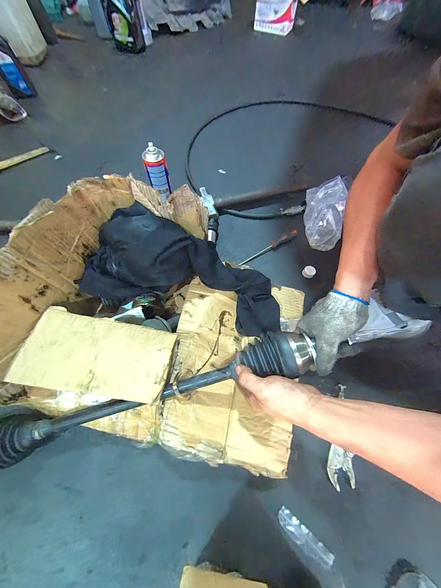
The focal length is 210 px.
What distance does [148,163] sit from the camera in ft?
1.947

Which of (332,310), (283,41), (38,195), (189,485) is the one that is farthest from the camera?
(283,41)

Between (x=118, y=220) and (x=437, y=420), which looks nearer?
(x=437, y=420)

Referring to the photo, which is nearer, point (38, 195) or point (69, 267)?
point (69, 267)

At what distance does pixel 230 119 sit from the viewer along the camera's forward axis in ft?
3.527

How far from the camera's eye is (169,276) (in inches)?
17.68

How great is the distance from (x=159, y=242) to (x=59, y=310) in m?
0.231

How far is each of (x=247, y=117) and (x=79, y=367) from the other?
4.454 ft

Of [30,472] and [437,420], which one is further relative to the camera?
[30,472]

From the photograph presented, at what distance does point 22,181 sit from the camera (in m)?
0.891

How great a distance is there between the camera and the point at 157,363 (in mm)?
368

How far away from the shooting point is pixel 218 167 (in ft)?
4.298

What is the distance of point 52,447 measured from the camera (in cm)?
41.1

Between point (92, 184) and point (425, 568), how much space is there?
0.903 m

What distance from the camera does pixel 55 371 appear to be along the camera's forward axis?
341mm

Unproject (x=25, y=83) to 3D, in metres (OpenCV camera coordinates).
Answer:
(-1.073, -1.159, 1.147)

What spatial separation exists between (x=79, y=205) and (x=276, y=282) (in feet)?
1.782

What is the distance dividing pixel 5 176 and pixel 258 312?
1160mm

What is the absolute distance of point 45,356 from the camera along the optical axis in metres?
0.354

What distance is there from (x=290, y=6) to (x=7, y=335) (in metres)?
2.778

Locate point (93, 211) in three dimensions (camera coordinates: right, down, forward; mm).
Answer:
(-281, -182, 461)

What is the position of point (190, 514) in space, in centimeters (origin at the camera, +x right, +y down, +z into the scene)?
(-5.3, 39.4, 37.2)

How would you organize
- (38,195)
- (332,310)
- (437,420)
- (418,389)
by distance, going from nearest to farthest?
(437,420) < (332,310) < (418,389) < (38,195)
